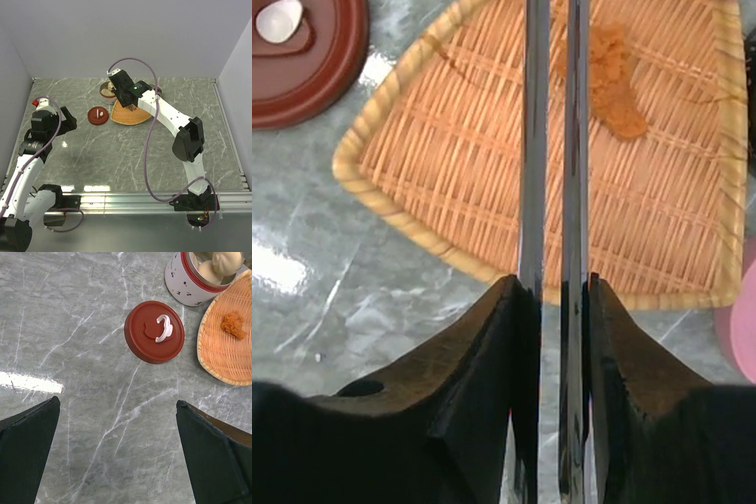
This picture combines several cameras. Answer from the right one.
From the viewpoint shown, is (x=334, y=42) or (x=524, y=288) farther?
(x=334, y=42)

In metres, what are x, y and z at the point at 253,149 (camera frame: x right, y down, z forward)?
(-0.129, -0.054, 0.294)

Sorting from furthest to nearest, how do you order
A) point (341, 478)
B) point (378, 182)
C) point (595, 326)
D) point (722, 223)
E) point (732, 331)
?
1. point (732, 331)
2. point (722, 223)
3. point (378, 182)
4. point (595, 326)
5. point (341, 478)

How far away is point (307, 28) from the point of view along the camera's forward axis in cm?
26.6

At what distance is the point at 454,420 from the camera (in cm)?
7.5

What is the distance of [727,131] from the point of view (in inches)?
11.41

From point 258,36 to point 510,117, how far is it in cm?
12.8

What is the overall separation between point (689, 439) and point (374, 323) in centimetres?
30.0

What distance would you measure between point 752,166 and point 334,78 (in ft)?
0.828

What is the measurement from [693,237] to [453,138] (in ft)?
0.492

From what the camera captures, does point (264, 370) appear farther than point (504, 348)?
Yes

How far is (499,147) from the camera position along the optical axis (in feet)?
0.983

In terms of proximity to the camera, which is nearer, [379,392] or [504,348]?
[379,392]

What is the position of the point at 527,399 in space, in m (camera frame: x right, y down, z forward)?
(0.006, 0.036, 0.134)

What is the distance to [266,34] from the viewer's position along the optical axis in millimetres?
263

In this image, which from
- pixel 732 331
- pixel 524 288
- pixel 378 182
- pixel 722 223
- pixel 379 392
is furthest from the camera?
pixel 732 331

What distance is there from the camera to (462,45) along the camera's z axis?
0.888 ft

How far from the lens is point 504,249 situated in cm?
30.4

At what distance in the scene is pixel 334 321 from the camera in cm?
31.9

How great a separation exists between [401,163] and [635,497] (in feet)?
0.778

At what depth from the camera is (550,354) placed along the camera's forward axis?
0.339 meters

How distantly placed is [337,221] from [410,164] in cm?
5.8

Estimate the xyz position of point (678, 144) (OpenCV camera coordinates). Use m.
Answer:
(0.102, -0.063, 0.303)
